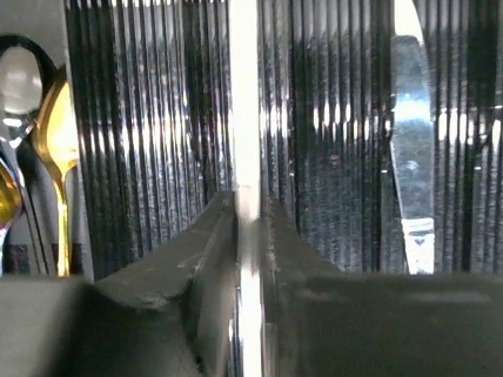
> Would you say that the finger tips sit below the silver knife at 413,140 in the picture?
Yes.
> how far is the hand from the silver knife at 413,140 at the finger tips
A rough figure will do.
Roughly 10 centimetres.
